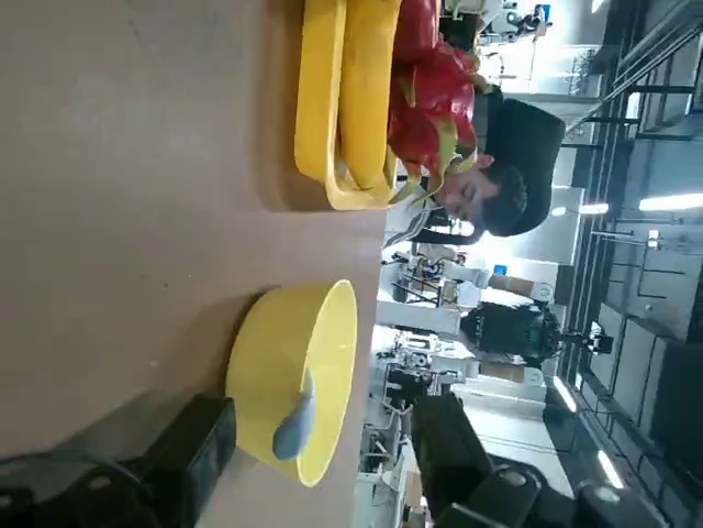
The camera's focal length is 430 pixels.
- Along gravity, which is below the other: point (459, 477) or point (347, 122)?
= point (347, 122)
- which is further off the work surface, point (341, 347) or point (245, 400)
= point (341, 347)
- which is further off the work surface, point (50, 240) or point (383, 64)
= point (383, 64)
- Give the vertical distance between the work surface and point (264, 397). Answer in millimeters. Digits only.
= 28
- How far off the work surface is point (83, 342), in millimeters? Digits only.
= 0
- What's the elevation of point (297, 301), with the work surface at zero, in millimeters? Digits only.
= 32
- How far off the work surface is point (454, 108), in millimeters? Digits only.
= 100
